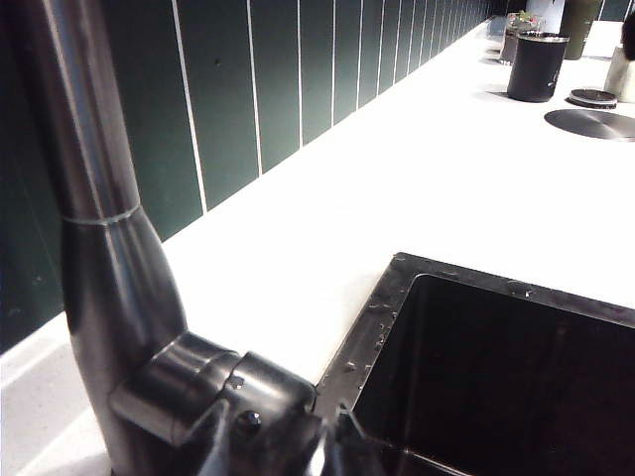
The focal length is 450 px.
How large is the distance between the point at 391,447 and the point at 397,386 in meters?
0.084

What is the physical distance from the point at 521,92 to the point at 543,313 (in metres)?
0.596

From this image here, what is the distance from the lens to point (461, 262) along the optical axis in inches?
15.10

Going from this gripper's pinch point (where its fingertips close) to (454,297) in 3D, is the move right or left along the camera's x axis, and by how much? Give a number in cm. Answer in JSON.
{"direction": "right", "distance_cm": 11.0}

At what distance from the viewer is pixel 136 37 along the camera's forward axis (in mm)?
246

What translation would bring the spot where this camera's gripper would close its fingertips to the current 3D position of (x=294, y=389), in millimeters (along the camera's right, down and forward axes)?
(-1, 13, 57)

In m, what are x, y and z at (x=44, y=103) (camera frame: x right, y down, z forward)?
(-0.075, -0.036, 0.121)

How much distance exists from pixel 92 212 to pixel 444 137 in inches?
23.29

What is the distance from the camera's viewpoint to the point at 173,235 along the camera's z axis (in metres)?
0.307

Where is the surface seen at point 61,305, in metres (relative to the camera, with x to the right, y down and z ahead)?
(-0.136, 0.034, 0.233)

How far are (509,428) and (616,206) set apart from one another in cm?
25.8

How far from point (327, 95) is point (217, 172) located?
0.641ft

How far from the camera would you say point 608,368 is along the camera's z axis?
1.084 ft

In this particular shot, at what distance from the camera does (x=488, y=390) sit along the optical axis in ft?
1.242

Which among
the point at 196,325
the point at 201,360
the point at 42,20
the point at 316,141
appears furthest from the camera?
the point at 316,141

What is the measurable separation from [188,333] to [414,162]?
0.452 m

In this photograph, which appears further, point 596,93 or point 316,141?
point 596,93

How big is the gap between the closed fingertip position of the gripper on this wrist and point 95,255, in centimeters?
8.6

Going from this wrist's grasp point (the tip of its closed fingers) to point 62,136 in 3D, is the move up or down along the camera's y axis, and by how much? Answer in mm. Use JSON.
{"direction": "up", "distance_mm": 66}

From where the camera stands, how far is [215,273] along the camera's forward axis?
351 millimetres

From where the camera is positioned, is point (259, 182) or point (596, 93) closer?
point (259, 182)

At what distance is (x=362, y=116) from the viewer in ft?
1.865

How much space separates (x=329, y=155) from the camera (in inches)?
19.58

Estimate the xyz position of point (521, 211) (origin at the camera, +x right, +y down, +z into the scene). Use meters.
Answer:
(0.200, -0.028, 0.462)

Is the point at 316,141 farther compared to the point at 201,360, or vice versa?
the point at 316,141

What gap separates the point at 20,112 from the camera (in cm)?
19.6

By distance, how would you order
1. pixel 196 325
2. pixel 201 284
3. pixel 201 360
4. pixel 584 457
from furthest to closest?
pixel 584 457 → pixel 201 284 → pixel 196 325 → pixel 201 360
